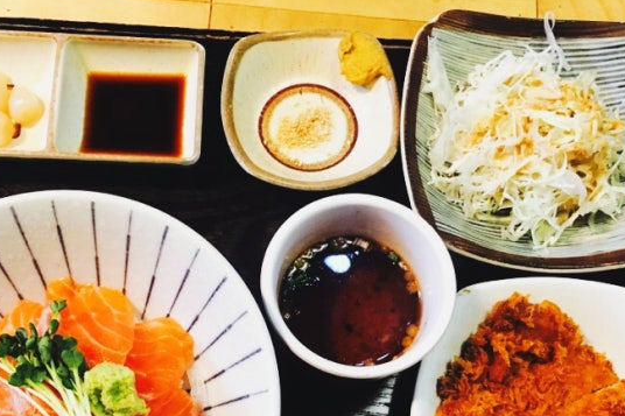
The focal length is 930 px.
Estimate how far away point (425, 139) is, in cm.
51.7
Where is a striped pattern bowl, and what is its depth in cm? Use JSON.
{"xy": [618, 90], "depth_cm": 54.4}
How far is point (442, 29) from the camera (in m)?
0.527
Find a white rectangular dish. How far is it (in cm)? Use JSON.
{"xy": [60, 93], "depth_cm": 50.1}
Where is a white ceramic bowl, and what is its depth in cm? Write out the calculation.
Position in the image: (388, 235)
Edges: (274, 233), (454, 305)
Apparent span = √((454 - 274)² + (305 - 233)²) = 194 px
Real span ≈ 9.1 cm
Distance = focal length · real span / apparent span = 930 · 9.1 / 194 = 43.6 cm
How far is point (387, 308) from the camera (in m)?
0.461
